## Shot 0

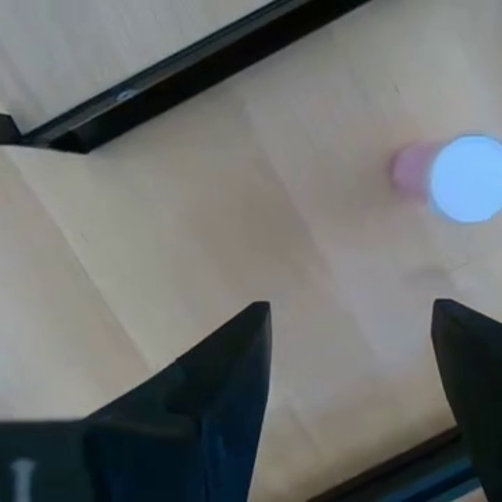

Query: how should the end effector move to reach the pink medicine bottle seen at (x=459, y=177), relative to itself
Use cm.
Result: right by 3.3 cm, up by 2.8 cm, forward by 3.8 cm
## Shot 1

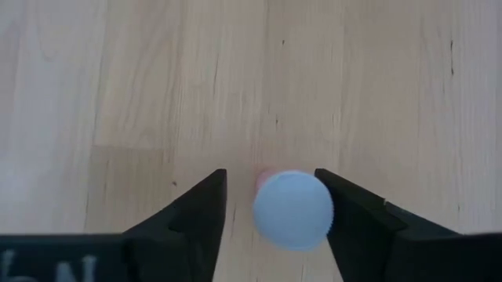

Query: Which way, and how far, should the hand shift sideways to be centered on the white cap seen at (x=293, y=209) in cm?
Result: right by 0.4 cm
